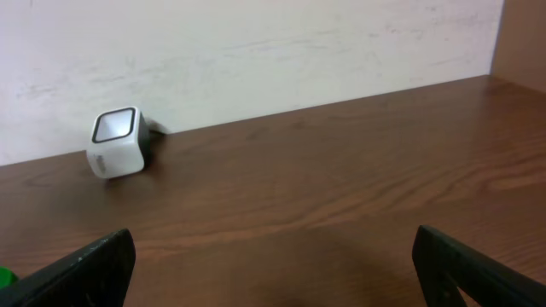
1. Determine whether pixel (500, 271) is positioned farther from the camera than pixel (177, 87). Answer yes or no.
No
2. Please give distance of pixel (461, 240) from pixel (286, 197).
197 mm
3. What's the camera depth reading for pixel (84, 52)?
523 mm
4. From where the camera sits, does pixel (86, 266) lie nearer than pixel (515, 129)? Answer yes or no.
Yes
